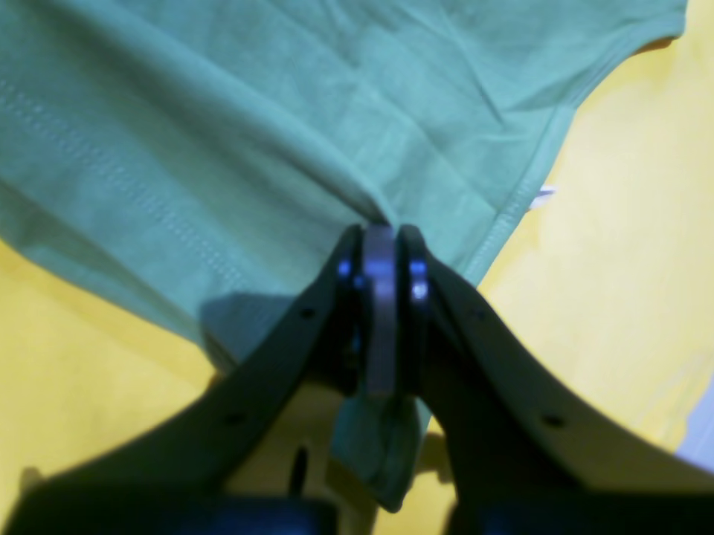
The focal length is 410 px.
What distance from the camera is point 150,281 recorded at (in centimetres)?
11.6

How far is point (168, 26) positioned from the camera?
122 mm

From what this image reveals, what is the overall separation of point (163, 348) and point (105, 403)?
0.024 metres

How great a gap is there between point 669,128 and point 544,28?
0.301 ft

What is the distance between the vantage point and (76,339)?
12.6cm

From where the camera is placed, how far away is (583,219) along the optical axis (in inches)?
7.27

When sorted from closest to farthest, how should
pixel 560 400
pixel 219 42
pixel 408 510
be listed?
pixel 560 400 < pixel 219 42 < pixel 408 510

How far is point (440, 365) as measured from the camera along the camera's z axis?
0.276ft

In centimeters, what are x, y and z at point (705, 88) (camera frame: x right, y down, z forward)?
(18.2, -9.4, 19.8)

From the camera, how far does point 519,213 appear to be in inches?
6.25

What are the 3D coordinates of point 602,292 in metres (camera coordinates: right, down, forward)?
(0.124, 0.013, 0.196)

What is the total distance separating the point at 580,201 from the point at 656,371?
11.8cm

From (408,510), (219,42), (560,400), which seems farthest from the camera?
(408,510)

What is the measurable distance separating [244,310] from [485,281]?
10.1 centimetres

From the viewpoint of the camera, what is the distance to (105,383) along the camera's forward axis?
0.429 ft

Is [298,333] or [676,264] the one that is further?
[676,264]

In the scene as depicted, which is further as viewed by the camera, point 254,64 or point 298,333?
point 254,64

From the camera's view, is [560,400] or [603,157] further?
[603,157]

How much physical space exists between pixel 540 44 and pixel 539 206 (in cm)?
6.6

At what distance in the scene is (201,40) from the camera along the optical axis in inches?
4.96

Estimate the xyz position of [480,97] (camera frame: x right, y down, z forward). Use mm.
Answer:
(49, -67, 157)

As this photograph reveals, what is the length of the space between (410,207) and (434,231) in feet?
0.043

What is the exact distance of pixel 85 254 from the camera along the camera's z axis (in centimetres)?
11.5
